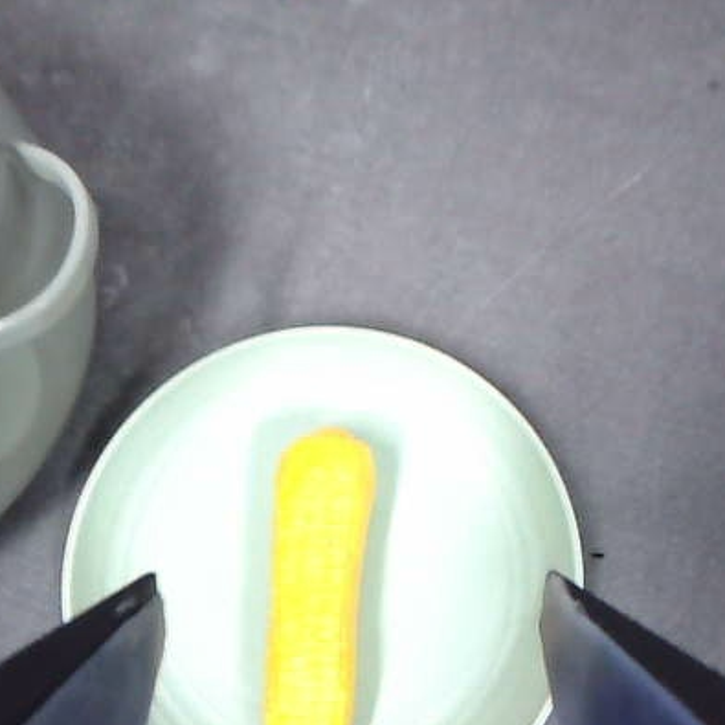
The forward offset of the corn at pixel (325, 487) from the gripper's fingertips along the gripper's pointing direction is 17cm.
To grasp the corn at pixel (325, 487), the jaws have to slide left.
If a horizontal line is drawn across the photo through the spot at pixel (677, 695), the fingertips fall above it.
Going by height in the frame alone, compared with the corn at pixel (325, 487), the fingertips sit lower.
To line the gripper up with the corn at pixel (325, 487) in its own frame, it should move 1cm left and 6cm down.
